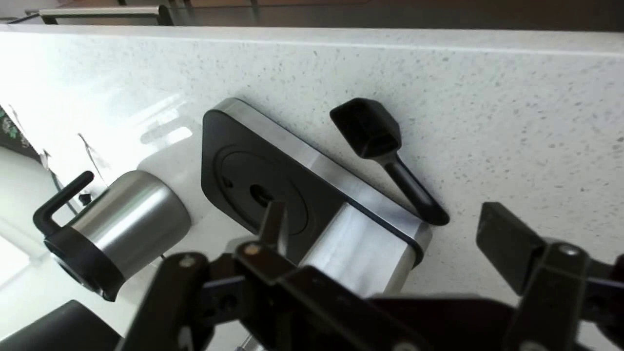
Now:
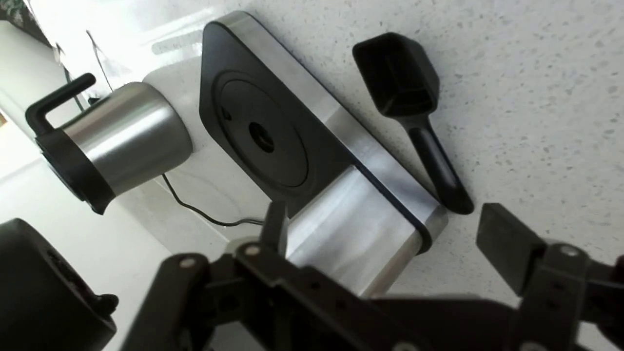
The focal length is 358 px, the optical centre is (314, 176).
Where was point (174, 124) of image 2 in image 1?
[172, 202]
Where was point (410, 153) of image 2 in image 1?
[389, 185]
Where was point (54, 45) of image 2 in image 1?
[42, 152]
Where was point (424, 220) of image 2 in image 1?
[413, 236]
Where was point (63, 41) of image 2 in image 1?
[50, 147]
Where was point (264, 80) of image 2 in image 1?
[261, 148]
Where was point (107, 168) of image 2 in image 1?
[116, 254]
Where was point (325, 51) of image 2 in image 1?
[306, 118]
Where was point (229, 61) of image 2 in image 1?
[228, 138]
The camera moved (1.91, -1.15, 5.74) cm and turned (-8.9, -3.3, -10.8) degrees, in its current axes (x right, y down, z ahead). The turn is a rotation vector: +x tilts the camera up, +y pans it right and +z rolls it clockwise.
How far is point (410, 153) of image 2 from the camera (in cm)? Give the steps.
Same point in image 1: (389, 185)
Lens distortion: small
With the camera's turn undone = (389, 185) rotated by (8.9, 3.3, 10.8) degrees = (413, 145)
Parallax in y = 145 - 153 = -8 px, too small to triangulate
Depth by eye ≈ 28.0 cm
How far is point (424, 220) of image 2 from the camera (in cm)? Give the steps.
Same point in image 1: (413, 236)
Lens distortion: small
With the camera's turn undone = (413, 236) rotated by (8.9, 3.3, 10.8) degrees = (426, 200)
Parallax in y = 200 - 220 = -20 px
Pixels from centre = 200 - 176 = 24 px
Depth = (focal length * move down - pixels from centre * move ahead) / parallax = (358 * (-1.15) - 24 * 5.74) / (-20) = (-411.7 - 137.76) / (-20) = -549.46 / (-20) = 27.5 cm
